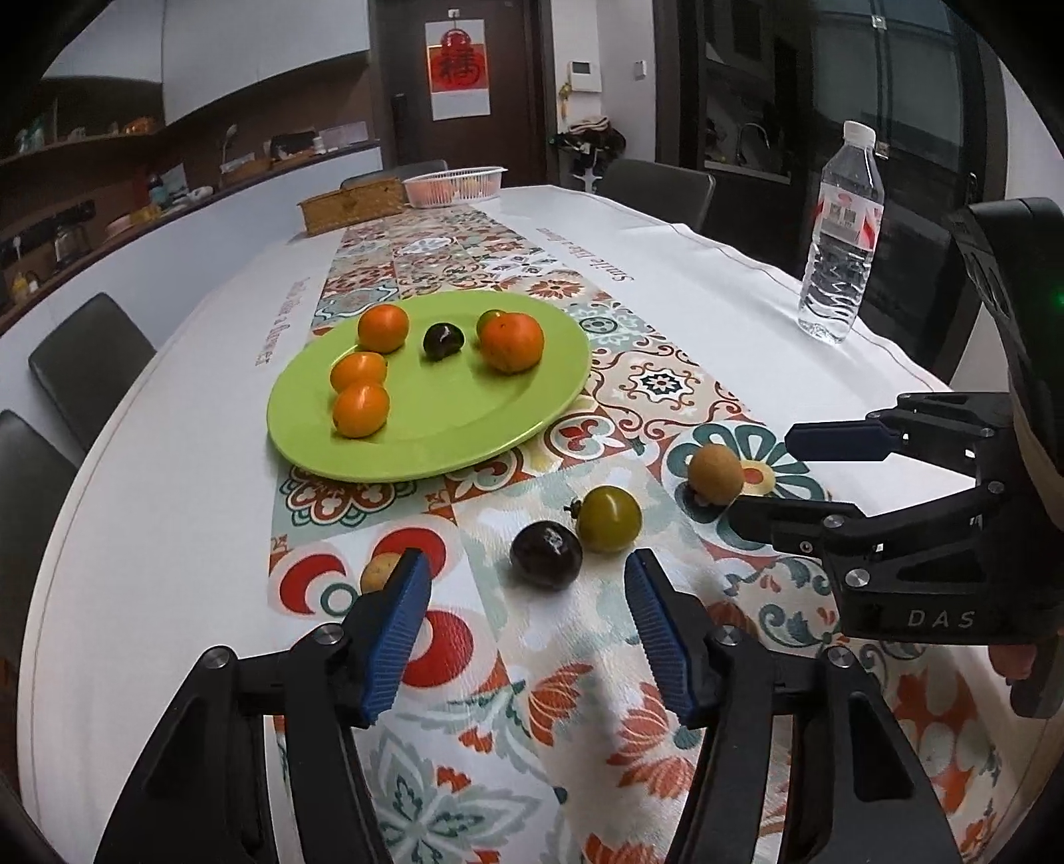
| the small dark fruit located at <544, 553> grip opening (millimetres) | 27 |
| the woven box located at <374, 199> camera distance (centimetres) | 79.9 |
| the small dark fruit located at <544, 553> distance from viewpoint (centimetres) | 14.7 |
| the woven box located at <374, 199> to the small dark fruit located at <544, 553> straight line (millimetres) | 989 |
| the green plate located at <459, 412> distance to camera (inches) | 9.3 |
